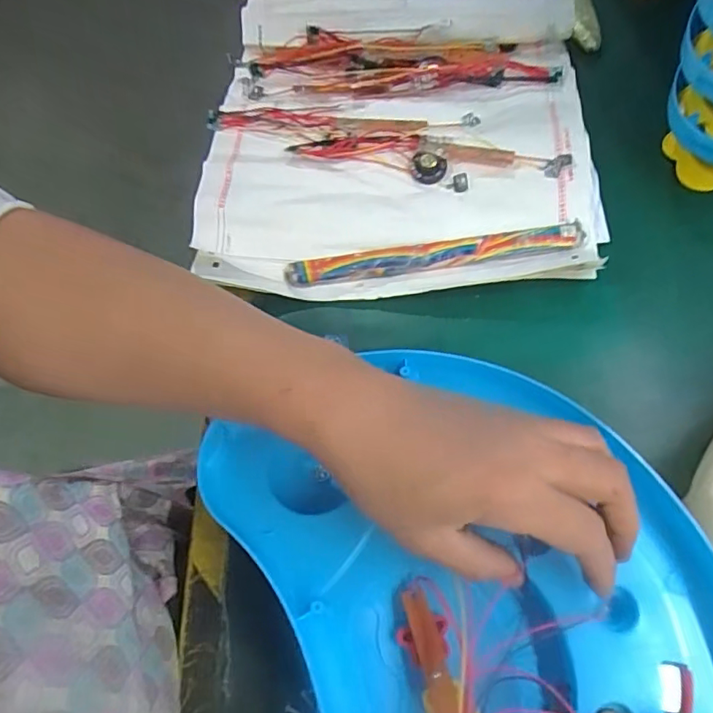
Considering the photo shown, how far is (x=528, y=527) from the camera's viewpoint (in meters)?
0.206

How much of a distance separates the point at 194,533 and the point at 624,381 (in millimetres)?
290

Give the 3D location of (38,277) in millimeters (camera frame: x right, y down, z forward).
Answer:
(-144, -36, 261)

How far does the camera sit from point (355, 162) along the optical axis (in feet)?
1.353

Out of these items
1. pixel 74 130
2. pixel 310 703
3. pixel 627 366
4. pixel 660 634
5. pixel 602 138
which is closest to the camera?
pixel 660 634

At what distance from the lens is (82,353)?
0.910 feet

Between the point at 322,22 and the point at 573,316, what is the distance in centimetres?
33.3

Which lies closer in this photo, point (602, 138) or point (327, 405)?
point (327, 405)

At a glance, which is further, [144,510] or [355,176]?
[355,176]

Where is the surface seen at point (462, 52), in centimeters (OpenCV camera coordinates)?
(9.0, -25.3, 45.2)

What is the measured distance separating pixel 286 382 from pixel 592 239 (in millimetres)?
268

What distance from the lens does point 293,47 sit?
1.563ft

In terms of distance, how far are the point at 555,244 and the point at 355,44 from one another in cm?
25.7

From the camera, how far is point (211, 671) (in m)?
0.285

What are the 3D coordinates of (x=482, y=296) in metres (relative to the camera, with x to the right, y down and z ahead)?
(0.088, -0.041, 0.367)

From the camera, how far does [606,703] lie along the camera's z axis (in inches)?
8.88

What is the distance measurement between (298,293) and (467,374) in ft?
0.479

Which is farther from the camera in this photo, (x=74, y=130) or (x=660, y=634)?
(x=74, y=130)

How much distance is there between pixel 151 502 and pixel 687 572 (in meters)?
0.324

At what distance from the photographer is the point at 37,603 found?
194mm

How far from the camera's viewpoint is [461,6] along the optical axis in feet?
1.467

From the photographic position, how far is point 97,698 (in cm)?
19.4

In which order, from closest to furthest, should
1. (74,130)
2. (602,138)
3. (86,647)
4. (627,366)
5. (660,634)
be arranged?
(86,647), (660,634), (627,366), (602,138), (74,130)
